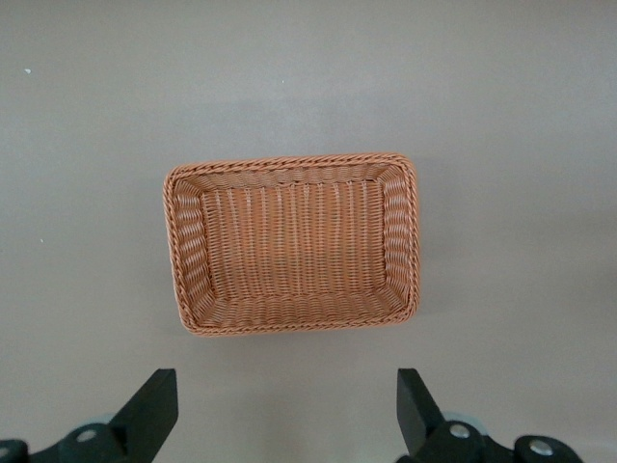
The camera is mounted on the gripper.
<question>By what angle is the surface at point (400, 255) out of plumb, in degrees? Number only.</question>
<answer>17</answer>
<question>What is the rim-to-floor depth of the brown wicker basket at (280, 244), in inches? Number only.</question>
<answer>2.5</answer>
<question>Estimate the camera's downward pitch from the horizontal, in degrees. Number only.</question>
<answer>82</answer>
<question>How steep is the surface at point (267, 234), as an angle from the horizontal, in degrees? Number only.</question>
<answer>1</answer>
